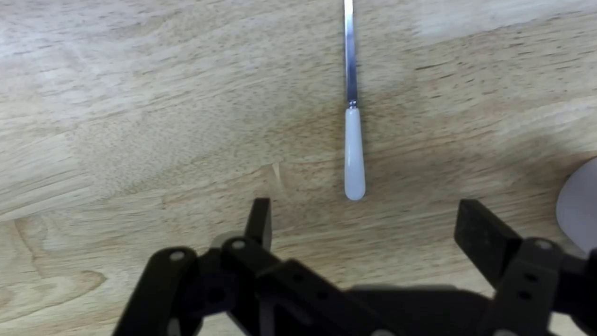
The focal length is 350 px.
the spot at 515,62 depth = 20.6 centimetres
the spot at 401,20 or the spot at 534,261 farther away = The spot at 401,20
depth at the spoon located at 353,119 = 21.3 centimetres
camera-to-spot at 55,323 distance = 28.0 centimetres
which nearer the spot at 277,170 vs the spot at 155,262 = The spot at 155,262
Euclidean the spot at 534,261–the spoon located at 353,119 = 13.0 centimetres
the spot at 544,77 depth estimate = 20.8 centimetres
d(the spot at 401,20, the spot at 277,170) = 11.9 centimetres
